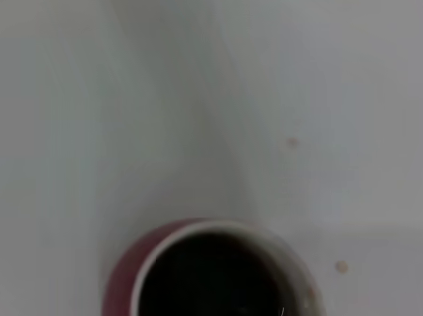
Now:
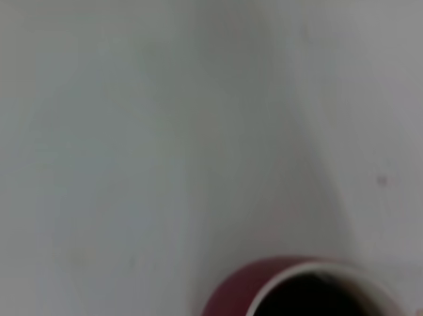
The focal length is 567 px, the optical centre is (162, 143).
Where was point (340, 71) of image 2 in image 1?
[248, 41]
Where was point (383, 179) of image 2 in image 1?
[296, 145]
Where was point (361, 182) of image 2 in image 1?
[275, 149]
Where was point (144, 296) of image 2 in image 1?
[62, 283]
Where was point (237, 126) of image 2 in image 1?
[148, 102]
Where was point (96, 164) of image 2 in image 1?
[2, 152]
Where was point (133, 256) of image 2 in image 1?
[49, 243]
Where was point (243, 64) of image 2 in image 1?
[151, 39]
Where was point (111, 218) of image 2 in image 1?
[22, 206]
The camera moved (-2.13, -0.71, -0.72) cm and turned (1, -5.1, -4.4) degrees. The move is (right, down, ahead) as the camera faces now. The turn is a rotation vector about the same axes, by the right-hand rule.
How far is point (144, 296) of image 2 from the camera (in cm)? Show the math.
Match in image 1: (62, 283)
Lens distortion: small
Without the rotation = (62, 283) rotated by (-1, 5.1, 4.4) degrees = (102, 286)
Disparity in x = 102 - 144 = -42 px
Pixels from centre = 102 - 162 = -60 px
Depth = (focal length * move right - pixels from centre * move ahead) / disparity = (567 * (-2.13) - (-60) * (-0.72)) / (-42) = (-1207.71 - 43.2) / (-42) = -1250.91 / (-42) = 29.8 cm
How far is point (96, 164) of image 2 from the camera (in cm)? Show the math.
Match in image 1: (2, 152)
Lens distortion: small
Without the rotation = (2, 152) rotated by (-1, 5.1, 4.4) degrees = (55, 151)
Disparity in x = 55 - 96 = -41 px
Pixels from centre = 55 - 162 = -107 px
Depth = (focal length * move right - pixels from centre * move ahead) / disparity = (567 * (-2.13) - (-107) * (-0.72)) / (-41) = (-1207.71 - 77.04) / (-41) = -1284.75 / (-41) = 31.3 cm
